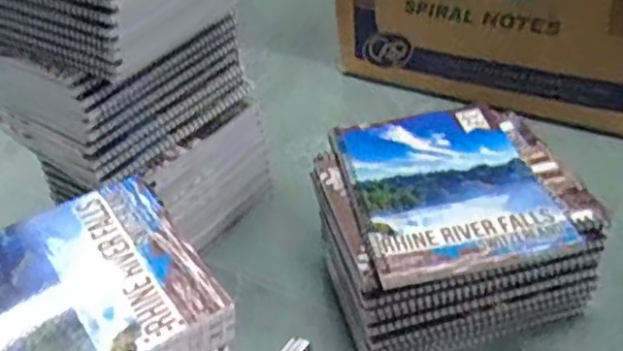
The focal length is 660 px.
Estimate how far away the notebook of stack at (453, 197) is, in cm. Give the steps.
Endpoints: (366, 244), (600, 202)
Physical size ≈ 19.7 cm
Size in the image = √((600 − 366)² + (244 − 202)²) = 238 px
Distance from the camera = focal length × physical size / size in the image = 660 × 19.7 / 238 = 54.6 cm
